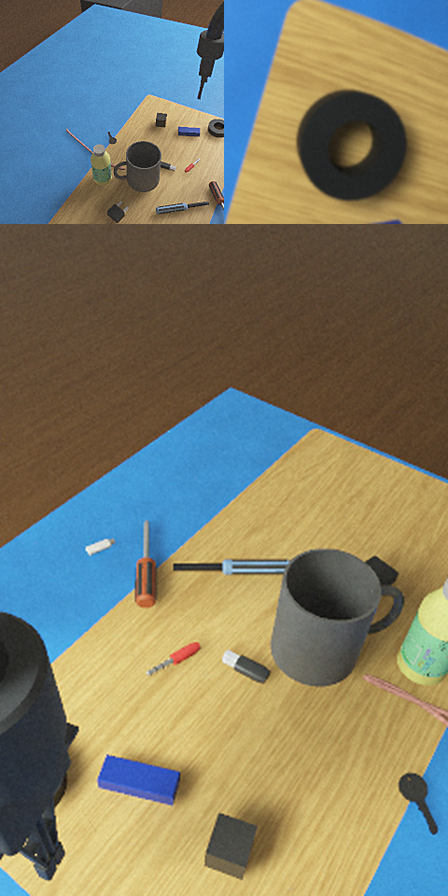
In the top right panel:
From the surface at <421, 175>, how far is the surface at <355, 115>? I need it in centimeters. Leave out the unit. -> 7.2
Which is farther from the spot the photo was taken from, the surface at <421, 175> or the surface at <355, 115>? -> surface at <421, 175>
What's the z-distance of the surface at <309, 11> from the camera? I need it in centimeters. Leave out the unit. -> 20.5
